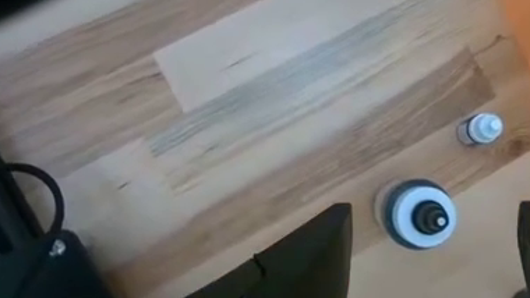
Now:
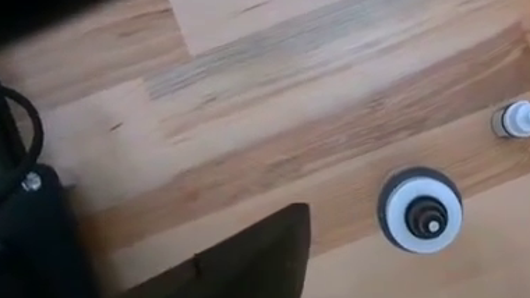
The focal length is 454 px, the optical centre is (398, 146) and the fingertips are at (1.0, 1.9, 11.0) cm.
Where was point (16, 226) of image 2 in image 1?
[50, 289]
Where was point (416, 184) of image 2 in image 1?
[416, 192]
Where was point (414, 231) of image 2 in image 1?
[424, 229]
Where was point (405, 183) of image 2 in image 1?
[407, 192]
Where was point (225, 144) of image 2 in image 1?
[230, 185]
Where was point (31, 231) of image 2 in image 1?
[63, 293]
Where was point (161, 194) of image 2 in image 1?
[177, 239]
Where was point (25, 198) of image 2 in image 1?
[55, 262]
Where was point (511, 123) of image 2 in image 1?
[475, 132]
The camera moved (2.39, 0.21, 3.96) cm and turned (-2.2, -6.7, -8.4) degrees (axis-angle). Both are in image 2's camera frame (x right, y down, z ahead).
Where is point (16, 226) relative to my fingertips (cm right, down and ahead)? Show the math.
Match in image 1: (50, 289)
Lens distortion: small
With the camera's turn undone = (50, 289) rotated by (2.2, 6.7, 8.4) degrees = (116, 216)
Shift in x = 116 - 16 = 100 px
Pixels from centre = 116 - 398 = -282 px
Depth = (focal length × move right - pixels from centre × move ahead) / shift = (454 × 2.39 - (-282) × 3.96) / 100 = (1085.06 - (-1116.72)) / 100 = 2201.78 / 100 = 22.0 cm
Right of the camera ≈ -18.8 cm
Down from the camera ≈ 3.9 cm
Offset = (right, down, depth) - fingertips = (-18.8, 3.9, 22.0) - (1.0, 1.9, 11.0) = (-19.8, 2.0, 11.0) cm
Between the fingers? no
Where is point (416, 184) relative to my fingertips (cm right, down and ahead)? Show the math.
Match in image 1: (416, 192)
Lens distortion: small
With the camera's turn undone = (416, 192) rotated by (2.2, 6.7, 8.4) degrees = (464, 181)
Shift in x = 464 - 416 = 48 px
Pixels from centre = 464 - 398 = 66 px
Depth = (focal length × move right - pixels from centre × move ahead) / shift = (454 × 2.39 - 66 × 3.96) / 48 = (1085.06 - 261.36) / 48 = 823.7 / 48 = 17.2 cm
Right of the camera = (x - centre x) × depth / focal length = (416 - 398) × 17.2 / 454 = 0.7 cm
Down from the camera = (y - centre y) × depth / focal length = (184 - 146) × 17.2 / 454 = 1.4 cm
Offset = (right, down, depth) - fingertips = (0.7, 1.4, 17.2) - (1.0, 1.9, 11.0) = (-0.3, -0.5, 6.2) cm
Between the fingers? no
